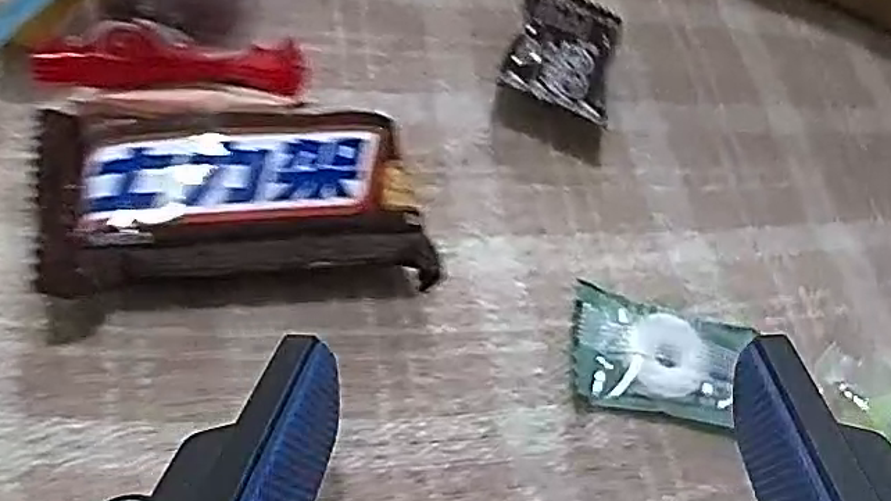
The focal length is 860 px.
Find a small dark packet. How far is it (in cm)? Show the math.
Position in the image: (564, 52)
Edges: (516, 36), (608, 67)
Size in the image = √((608 − 516)² + (67 − 36)²) = 97 px
True size ≈ 2.4 cm
Distance from the camera = focal length × true size ÷ size in the image = 860 × 2.4 ÷ 97 = 21.3 cm
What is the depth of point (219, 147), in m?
0.147
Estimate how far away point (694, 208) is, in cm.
20.5
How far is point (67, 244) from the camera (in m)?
0.128
